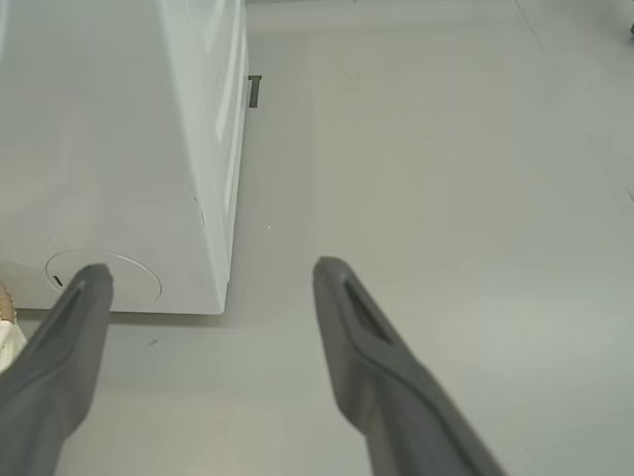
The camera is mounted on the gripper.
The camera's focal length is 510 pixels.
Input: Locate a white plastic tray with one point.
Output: not in this picture
Input: Can the camera see the washing machine right now?
Output: yes
Input: What's the camera depth reading for point (525, 81) (centimeters)? A rough figure will do.
Output: about 80 cm
Input: camera to point (274, 279) distance pls
(Unit: centimeters) A rough figure will do.
Output: about 57 cm
